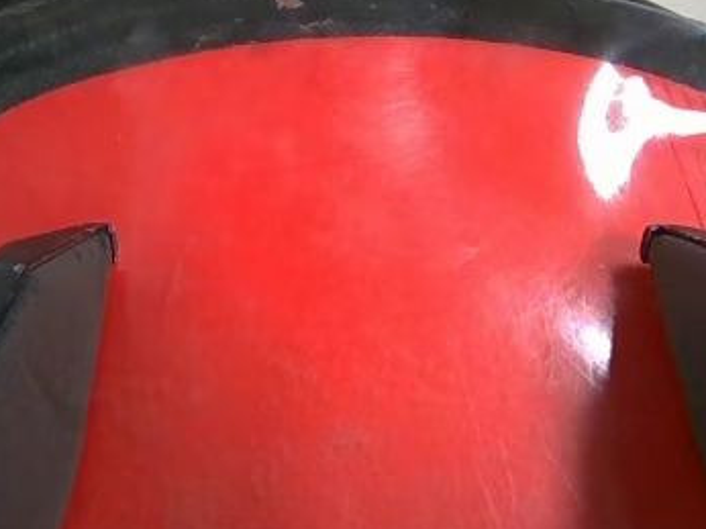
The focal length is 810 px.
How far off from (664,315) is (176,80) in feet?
0.254

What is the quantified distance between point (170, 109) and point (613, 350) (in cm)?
7.1

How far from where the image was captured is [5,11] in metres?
0.122

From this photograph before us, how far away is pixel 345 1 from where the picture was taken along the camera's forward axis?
0.422 feet

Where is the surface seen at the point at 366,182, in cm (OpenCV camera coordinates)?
(0.2, -1.2, 11.5)

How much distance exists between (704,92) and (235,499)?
9.1cm

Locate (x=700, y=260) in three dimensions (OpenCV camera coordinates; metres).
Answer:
(0.040, -0.001, 0.094)

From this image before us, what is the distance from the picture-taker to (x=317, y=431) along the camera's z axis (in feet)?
0.319

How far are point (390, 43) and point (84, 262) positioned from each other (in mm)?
62

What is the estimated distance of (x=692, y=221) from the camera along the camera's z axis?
11.3 cm

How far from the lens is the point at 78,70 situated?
0.398 ft

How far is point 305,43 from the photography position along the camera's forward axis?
127mm

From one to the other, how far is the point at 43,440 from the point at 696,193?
0.300 ft

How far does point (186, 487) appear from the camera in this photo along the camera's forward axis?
3.70 inches

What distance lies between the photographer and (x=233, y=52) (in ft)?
0.410

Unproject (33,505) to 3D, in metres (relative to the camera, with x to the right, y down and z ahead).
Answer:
(-0.029, 0.022, 0.073)

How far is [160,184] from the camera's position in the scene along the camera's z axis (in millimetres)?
113

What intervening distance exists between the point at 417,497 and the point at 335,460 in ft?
0.033
